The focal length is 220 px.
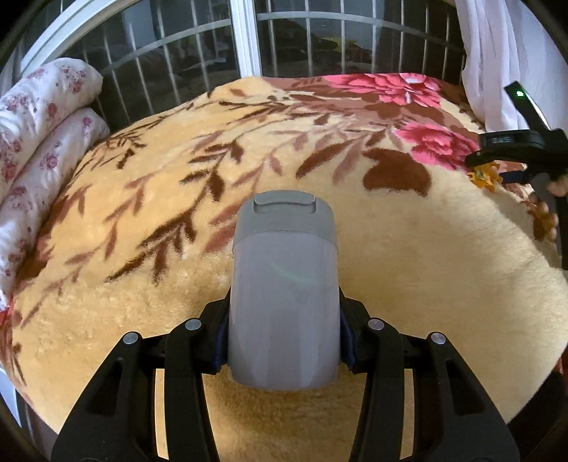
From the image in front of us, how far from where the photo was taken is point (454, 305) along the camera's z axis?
0.10m

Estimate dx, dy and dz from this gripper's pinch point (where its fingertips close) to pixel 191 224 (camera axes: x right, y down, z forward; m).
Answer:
(-0.085, -0.041, 0.057)

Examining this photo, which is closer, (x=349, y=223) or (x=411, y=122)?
(x=349, y=223)

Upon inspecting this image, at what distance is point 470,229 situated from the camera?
15.7 cm

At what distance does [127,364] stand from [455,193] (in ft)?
1.03

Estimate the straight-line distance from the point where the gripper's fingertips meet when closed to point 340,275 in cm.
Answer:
3.8

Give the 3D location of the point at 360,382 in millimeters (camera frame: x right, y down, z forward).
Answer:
(38, 75, 85)

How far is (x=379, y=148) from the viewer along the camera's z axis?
256 millimetres

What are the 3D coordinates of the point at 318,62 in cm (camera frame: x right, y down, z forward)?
(10.3, -52.6, 52.8)

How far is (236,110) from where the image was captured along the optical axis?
14.16 inches

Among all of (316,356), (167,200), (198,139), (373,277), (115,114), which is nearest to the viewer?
(316,356)

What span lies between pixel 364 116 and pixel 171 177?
319 millimetres

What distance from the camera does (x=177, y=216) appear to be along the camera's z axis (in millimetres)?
195

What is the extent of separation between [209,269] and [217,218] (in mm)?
58

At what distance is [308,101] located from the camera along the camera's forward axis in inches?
14.72

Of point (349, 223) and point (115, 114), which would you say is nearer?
point (349, 223)

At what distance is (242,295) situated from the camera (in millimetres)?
75

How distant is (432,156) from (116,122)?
92.9cm

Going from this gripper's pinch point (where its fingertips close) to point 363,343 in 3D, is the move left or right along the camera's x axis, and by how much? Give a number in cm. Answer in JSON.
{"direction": "right", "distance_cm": 2.9}

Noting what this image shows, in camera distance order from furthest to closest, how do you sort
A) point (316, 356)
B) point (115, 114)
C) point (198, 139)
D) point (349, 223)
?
point (115, 114)
point (198, 139)
point (349, 223)
point (316, 356)

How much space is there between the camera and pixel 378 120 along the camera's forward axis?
0.32 m

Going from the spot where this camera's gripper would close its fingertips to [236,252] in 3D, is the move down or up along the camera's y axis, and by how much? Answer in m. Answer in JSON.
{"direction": "up", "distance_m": 0.026}

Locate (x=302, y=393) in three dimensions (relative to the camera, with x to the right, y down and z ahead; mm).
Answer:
(9, 79, 85)

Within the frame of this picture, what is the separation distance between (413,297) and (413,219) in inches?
3.59

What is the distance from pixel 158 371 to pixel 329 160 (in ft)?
0.84

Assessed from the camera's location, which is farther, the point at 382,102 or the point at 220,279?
the point at 382,102

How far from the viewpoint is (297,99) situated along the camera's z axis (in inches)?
14.97
